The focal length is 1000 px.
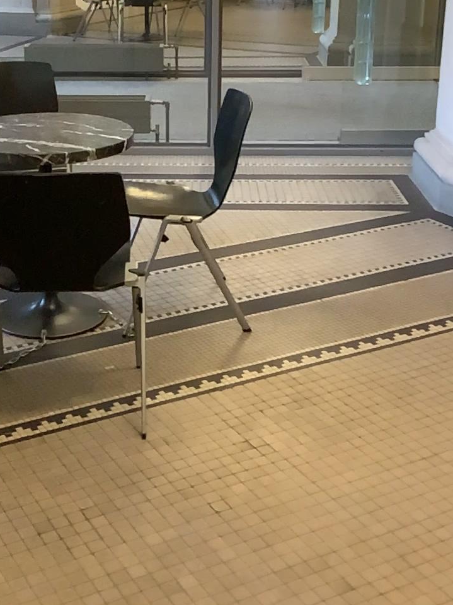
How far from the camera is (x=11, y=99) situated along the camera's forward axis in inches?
169

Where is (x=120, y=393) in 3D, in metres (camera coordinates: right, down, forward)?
(-0.34, 0.29, 3.25)

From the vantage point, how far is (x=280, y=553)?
2516 mm

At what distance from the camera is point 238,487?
109 inches

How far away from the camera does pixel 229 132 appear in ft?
11.7

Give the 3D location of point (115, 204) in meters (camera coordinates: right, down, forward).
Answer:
(-0.31, -0.28, 2.81)

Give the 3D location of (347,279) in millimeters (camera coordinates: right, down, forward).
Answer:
(491, -97, 4166)

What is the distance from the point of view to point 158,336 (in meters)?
3.64

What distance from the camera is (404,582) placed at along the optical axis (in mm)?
2435

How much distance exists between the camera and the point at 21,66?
438 cm

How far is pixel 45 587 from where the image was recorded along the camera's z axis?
237cm

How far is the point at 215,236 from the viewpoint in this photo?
4603 millimetres
